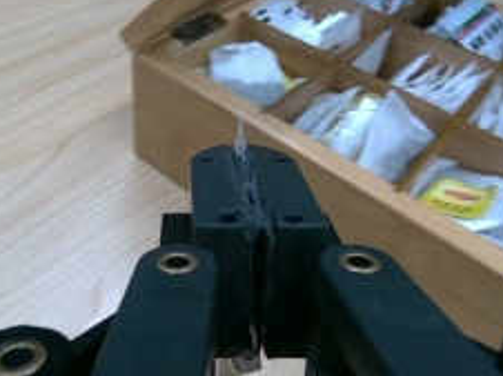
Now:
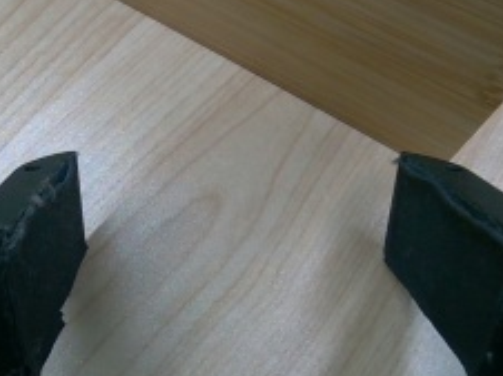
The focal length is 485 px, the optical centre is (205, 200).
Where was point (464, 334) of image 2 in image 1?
on the gripper
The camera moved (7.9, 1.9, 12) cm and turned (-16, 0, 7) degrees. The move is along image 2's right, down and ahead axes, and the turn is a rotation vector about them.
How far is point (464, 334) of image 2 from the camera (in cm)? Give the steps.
In image 1: it moves with the camera, so can't triangulate
Depth by eye ≈ 7.5 cm
